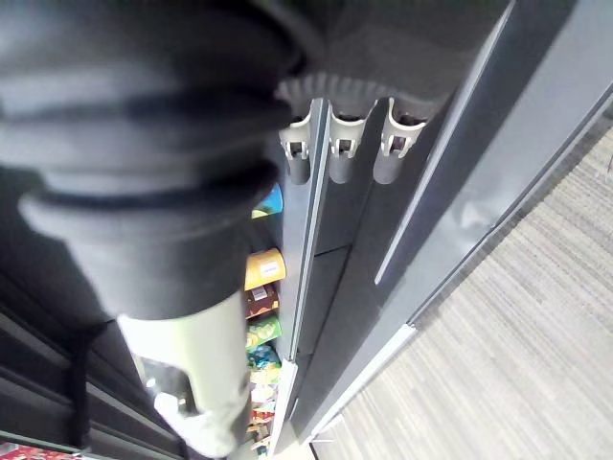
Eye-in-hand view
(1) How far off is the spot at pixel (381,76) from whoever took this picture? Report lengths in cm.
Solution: 7.2
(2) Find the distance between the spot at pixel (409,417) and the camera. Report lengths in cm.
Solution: 122.3
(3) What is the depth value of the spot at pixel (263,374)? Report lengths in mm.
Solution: 915
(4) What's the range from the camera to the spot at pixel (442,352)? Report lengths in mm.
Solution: 932
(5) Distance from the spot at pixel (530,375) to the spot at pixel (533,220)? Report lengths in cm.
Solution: 37.8
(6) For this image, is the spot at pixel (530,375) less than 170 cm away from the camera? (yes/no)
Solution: Yes.
